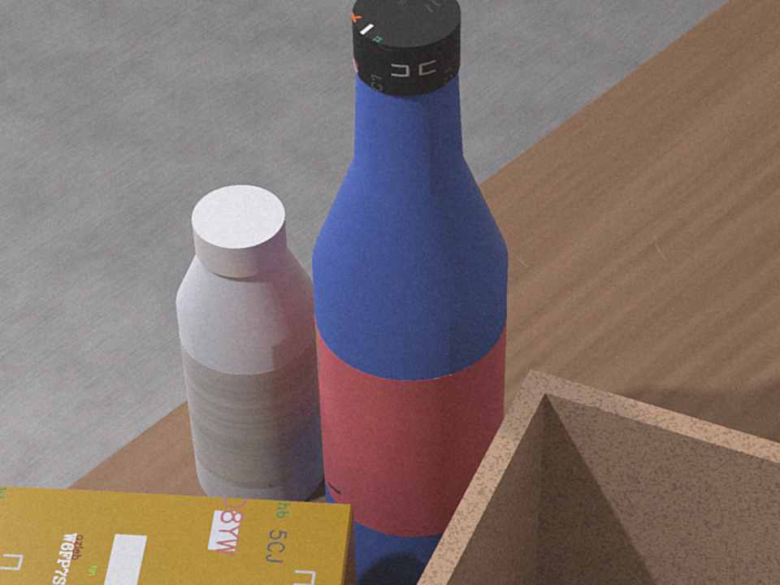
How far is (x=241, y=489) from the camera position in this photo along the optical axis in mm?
747

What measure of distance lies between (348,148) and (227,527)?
4.366 feet

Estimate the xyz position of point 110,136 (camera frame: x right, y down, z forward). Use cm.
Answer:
(-26.2, -14.6, 200.0)

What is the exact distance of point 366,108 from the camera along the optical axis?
23.46 inches

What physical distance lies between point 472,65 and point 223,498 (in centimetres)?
142.5

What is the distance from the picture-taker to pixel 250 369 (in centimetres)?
70.3

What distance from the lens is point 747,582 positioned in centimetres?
65.4

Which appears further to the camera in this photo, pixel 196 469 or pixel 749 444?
pixel 196 469

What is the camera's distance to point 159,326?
1.822m

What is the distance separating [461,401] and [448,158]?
3.45 inches

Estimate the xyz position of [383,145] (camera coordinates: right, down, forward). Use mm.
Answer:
(-2, -41, 600)

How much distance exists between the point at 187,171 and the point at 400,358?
1347 mm

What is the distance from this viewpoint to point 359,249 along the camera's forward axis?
0.623 meters

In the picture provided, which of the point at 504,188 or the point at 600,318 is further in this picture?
the point at 504,188

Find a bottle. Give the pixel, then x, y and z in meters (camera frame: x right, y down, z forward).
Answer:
(249,352), at (-0.046, 0.020, 0.697)

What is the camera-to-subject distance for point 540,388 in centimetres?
63.4

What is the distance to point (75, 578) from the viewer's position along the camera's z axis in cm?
65.5

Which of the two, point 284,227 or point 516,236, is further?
point 516,236
